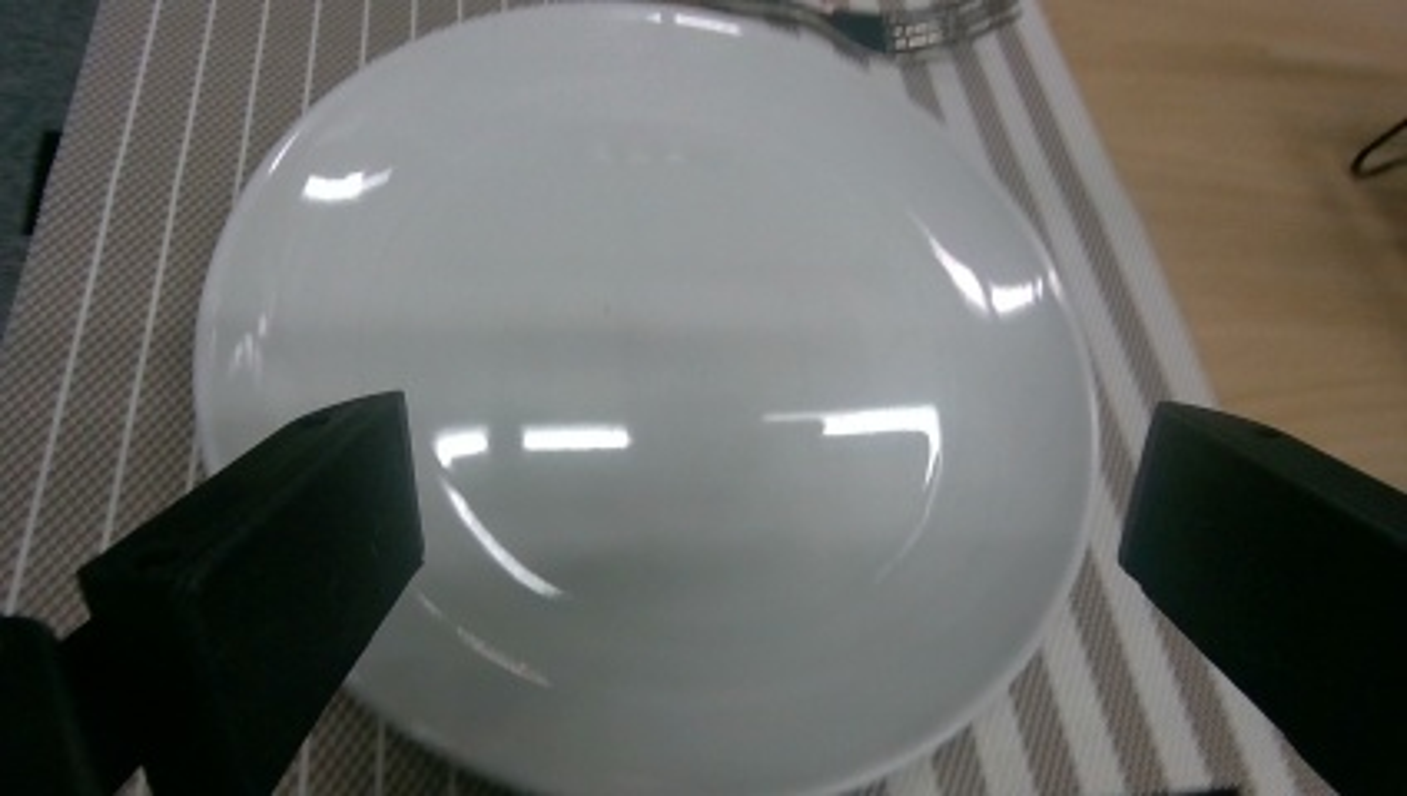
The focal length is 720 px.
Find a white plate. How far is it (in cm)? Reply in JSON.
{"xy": [608, 227], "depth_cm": 18.7}
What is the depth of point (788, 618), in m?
0.155
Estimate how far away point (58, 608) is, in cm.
13.2
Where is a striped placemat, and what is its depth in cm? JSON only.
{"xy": [1119, 721], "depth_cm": 16.4}
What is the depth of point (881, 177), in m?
0.205
